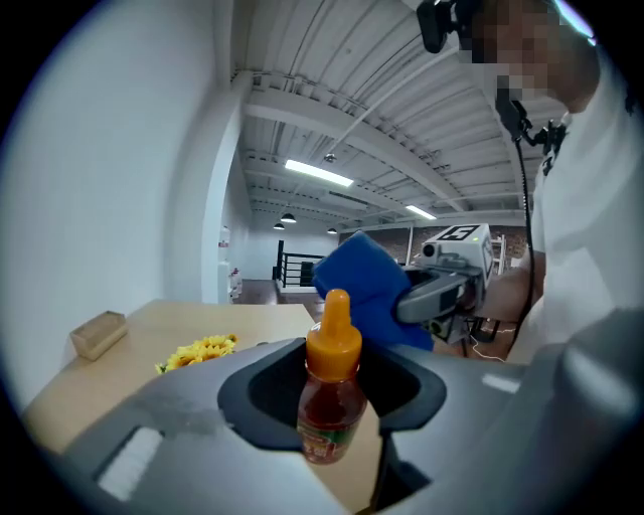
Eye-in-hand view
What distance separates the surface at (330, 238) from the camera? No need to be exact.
Its depth is about 5.3 metres.
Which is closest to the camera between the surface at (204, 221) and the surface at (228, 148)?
The surface at (204, 221), I think.
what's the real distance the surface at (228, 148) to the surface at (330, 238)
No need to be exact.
Best guess: 4.3 metres.
